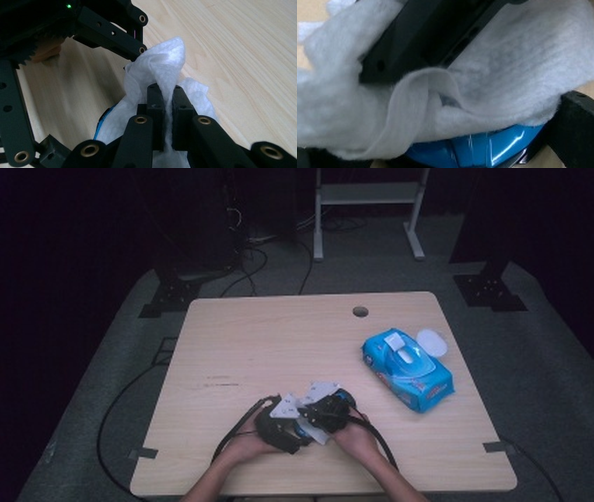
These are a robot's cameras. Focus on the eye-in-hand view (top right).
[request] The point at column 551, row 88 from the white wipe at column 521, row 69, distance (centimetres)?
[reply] 1.3 cm
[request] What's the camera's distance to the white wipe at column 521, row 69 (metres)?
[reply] 0.083 m
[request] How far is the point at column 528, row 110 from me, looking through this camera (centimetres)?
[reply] 7.5 cm
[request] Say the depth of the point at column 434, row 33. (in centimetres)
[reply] 5.3 cm
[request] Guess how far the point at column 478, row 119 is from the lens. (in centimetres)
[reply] 7.1 cm
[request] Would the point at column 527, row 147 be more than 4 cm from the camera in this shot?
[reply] yes
